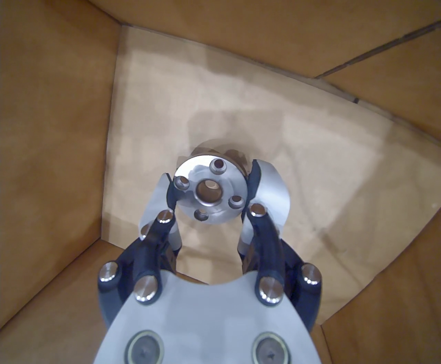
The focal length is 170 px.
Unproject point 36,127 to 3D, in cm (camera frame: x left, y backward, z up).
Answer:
(10.2, -9.0, 2.7)

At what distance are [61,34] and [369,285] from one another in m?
0.316

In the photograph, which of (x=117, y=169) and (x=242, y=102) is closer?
(x=242, y=102)

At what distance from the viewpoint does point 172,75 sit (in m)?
0.123

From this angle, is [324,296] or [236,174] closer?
[236,174]

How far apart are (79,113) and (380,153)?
8.64 inches

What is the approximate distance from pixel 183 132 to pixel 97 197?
4.53 inches

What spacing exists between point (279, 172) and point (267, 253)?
7.7 centimetres

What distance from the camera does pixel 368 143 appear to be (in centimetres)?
10.7

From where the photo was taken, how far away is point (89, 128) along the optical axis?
0.420 feet

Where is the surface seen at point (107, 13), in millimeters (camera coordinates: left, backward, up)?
(71, -103, 110)

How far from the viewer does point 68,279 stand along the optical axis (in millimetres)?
146

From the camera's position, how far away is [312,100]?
0.107 metres

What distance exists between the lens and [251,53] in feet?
0.324

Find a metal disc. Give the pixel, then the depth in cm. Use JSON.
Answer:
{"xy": [225, 187], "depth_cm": 10.5}

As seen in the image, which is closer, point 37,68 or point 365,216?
point 37,68

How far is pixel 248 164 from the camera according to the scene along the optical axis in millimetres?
131

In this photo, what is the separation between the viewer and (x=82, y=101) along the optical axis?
0.113 m
